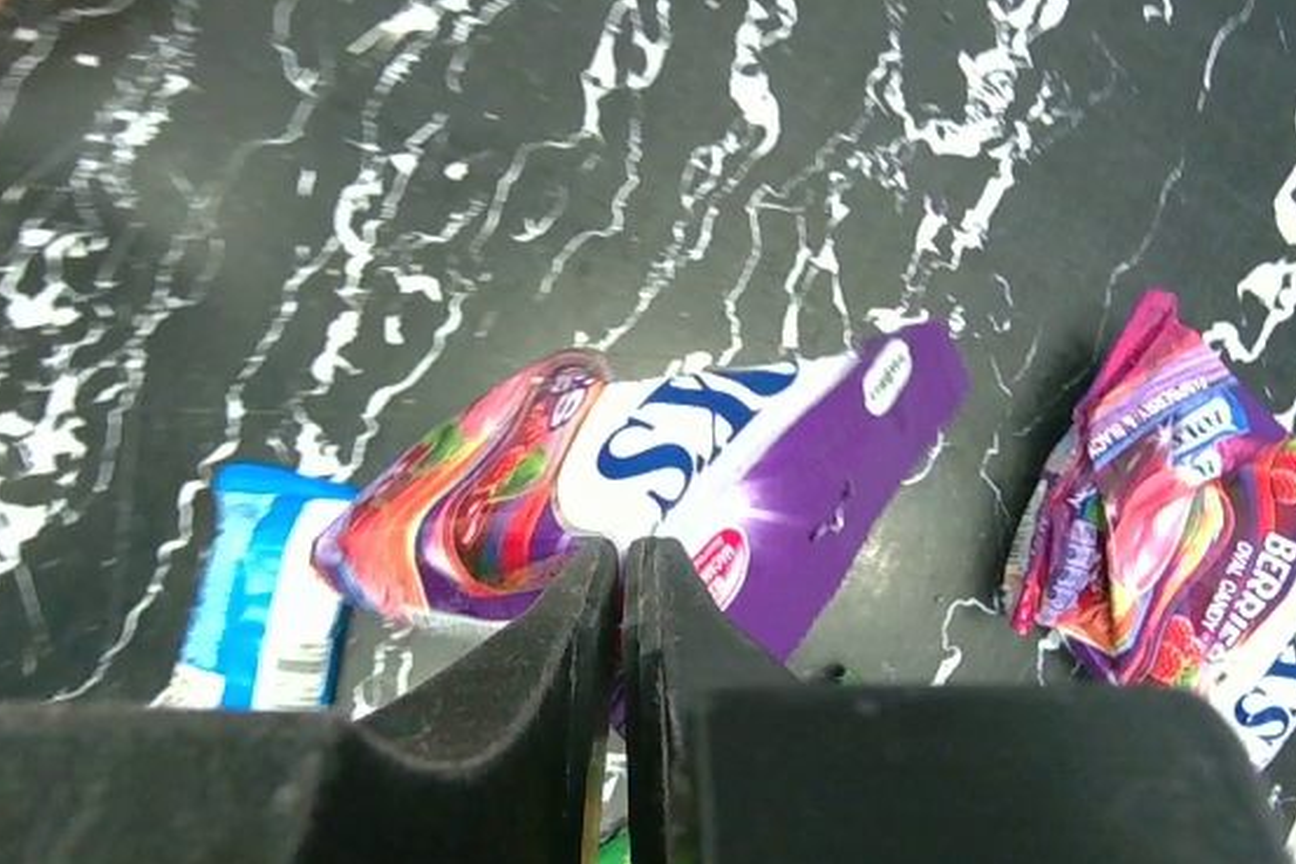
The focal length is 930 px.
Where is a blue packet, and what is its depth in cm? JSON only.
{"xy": [261, 647], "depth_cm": 32.8}
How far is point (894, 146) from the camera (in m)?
0.37
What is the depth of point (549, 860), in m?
0.09
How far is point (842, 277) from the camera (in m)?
0.36
